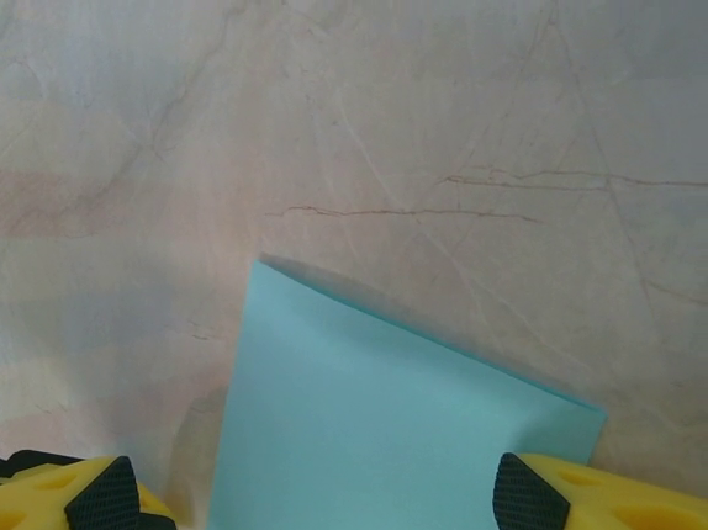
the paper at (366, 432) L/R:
right
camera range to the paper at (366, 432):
120 mm
